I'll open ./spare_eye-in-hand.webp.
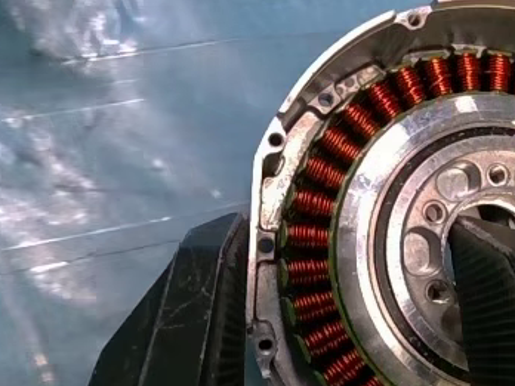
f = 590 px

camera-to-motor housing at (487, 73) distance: 105mm
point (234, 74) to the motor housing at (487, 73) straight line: 58mm
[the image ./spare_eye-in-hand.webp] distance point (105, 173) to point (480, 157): 75mm
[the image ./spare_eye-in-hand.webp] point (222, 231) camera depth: 91mm
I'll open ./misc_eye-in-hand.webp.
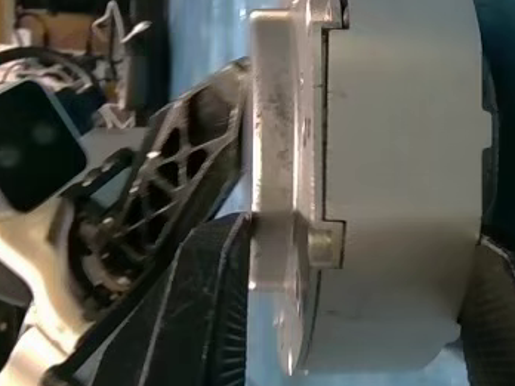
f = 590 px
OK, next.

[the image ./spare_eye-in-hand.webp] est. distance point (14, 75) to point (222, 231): 66mm
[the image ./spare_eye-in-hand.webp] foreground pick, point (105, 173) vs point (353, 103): Point (353, 103)
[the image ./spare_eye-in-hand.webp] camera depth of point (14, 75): 125mm
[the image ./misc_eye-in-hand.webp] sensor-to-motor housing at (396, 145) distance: 80mm
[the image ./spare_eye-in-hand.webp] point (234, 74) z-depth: 137mm
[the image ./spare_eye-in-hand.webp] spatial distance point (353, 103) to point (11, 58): 75mm
